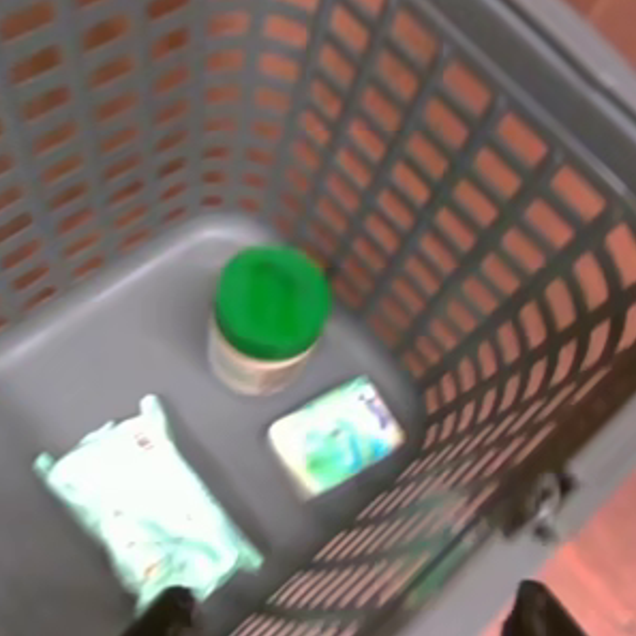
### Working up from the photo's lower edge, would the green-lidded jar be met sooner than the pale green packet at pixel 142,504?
no

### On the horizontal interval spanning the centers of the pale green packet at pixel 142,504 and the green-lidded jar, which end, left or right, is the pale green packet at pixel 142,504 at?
left

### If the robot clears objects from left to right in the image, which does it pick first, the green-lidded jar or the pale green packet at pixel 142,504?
the pale green packet

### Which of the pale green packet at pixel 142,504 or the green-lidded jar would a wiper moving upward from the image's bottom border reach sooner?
the pale green packet

